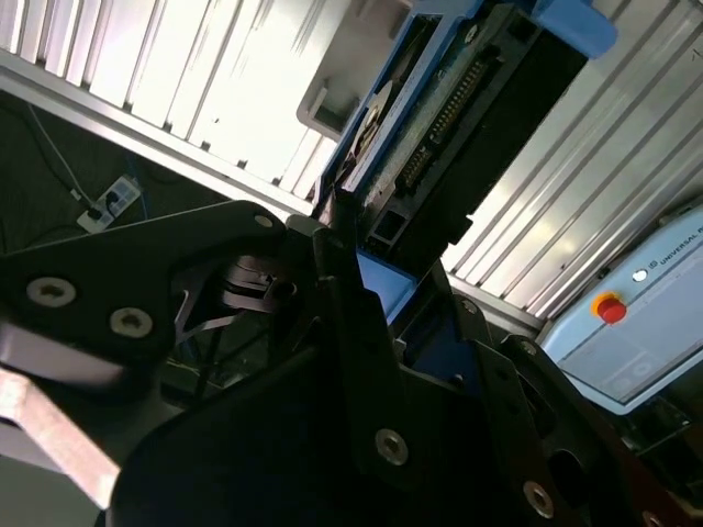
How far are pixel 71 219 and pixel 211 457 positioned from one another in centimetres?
156.5

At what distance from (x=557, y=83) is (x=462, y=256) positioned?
42.7 centimetres

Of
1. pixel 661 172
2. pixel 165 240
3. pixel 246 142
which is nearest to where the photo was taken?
pixel 165 240

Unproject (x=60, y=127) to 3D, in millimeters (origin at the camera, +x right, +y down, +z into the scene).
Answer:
(-818, -375, 1218)

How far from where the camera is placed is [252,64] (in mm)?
405

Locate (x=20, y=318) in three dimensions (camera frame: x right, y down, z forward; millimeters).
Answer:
(-48, 9, 63)

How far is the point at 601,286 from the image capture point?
0.51 m

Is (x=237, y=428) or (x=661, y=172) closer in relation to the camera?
(x=237, y=428)

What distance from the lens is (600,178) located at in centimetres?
48.0

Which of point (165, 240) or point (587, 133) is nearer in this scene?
point (165, 240)

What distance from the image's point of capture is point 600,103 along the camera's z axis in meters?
0.44

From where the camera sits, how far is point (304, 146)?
1.470 feet

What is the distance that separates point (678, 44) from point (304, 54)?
356 millimetres

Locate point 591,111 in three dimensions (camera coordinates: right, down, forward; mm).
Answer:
(247, -152, 441)

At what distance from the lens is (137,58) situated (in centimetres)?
39.9

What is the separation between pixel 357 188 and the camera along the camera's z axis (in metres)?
0.16

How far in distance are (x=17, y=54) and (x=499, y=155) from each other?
46.7 centimetres

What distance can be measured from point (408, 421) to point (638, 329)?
1.978 feet

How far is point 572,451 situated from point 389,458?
2.19 inches

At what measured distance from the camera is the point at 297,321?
0.10 metres

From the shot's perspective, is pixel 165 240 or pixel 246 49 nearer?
pixel 165 240

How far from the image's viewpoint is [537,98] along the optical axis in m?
0.11

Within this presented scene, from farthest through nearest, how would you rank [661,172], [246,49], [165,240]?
[661,172] → [246,49] → [165,240]
